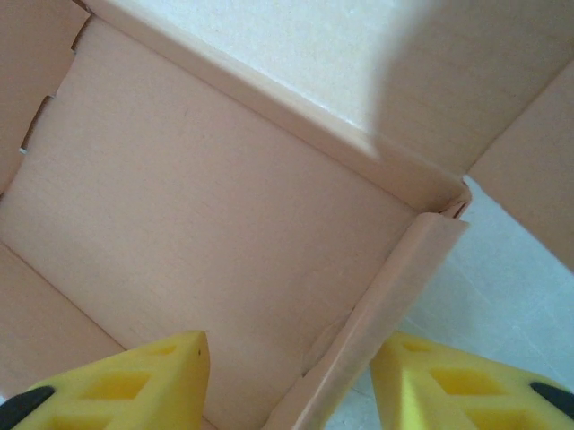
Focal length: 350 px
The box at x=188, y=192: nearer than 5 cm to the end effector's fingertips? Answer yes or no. no
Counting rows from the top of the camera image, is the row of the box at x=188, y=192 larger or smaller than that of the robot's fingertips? smaller
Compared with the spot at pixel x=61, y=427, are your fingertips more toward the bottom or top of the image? top
